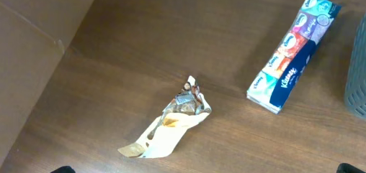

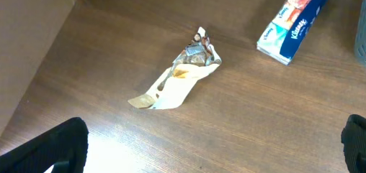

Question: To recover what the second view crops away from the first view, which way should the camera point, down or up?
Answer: Up

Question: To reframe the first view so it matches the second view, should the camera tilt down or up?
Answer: Down

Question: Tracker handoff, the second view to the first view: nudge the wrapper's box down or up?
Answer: Down

